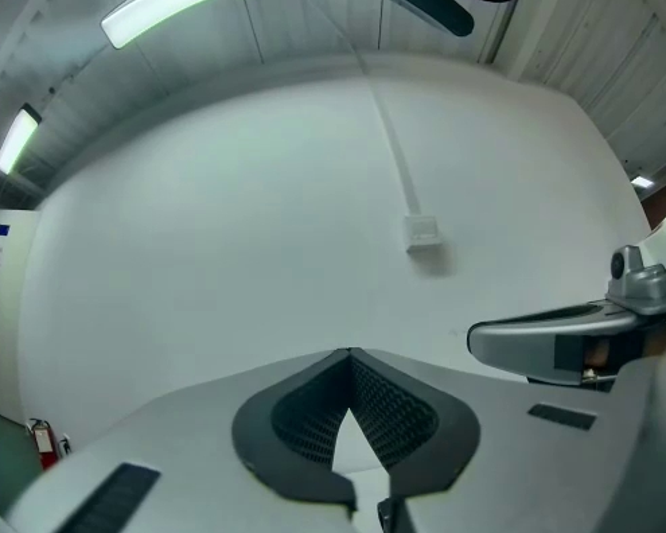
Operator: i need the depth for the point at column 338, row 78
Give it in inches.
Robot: 28.6 in
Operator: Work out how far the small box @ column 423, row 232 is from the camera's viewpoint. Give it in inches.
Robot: 18.7 in
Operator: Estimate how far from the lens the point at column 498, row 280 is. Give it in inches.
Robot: 18.2 in
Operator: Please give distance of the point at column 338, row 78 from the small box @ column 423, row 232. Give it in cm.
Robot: 86.1 cm
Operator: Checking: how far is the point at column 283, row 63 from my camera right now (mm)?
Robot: 815 mm
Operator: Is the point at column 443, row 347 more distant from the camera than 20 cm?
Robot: yes
